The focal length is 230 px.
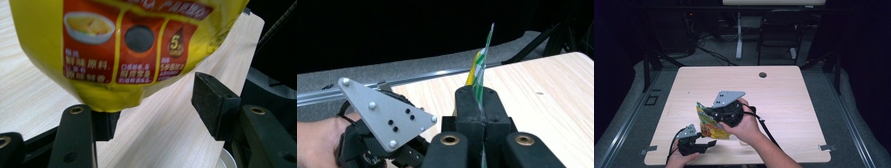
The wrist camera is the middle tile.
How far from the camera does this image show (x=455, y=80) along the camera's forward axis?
509mm

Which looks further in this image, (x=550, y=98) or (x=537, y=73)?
(x=537, y=73)

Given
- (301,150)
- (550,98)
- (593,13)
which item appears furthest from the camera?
(593,13)

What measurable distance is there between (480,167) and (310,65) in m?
1.360

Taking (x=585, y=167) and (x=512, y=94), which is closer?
(x=585, y=167)

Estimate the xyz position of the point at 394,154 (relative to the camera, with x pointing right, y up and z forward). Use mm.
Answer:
(-54, -75, 240)

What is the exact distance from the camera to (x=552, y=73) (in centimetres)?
54.0

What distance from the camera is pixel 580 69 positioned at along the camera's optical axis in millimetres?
554

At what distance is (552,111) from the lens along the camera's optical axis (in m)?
0.450

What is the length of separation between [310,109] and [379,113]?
1217mm

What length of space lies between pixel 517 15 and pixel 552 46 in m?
0.352

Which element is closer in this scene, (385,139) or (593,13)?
(385,139)

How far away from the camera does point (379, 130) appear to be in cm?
18.6

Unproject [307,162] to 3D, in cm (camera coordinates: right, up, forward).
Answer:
(-13.8, -7.9, 22.8)

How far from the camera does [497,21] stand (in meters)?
1.391

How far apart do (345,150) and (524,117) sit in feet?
1.099

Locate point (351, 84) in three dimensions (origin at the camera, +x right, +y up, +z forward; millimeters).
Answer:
(-76, -1, 185)

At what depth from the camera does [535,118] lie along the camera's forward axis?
0.435m

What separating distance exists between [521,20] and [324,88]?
4.219ft

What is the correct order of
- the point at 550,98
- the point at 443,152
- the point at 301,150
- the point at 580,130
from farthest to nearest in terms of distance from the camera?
the point at 550,98 → the point at 580,130 → the point at 301,150 → the point at 443,152

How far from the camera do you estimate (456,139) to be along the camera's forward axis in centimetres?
7.3

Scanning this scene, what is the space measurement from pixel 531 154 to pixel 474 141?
2.2 cm

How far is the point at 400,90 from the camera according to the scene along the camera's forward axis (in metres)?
0.479
